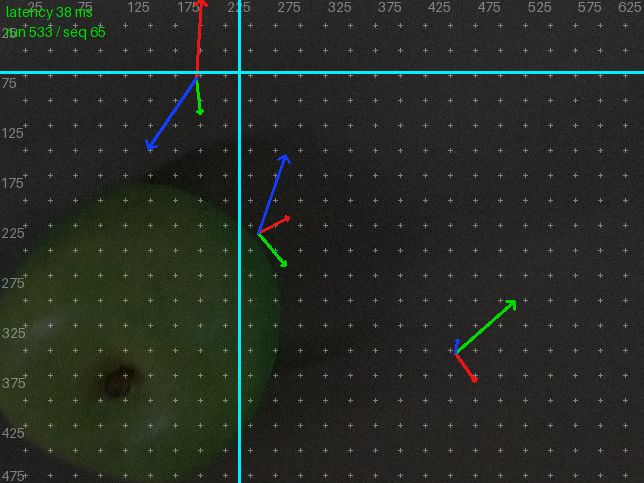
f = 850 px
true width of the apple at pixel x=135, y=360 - 2.9 in
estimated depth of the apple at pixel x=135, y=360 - 8.4 in
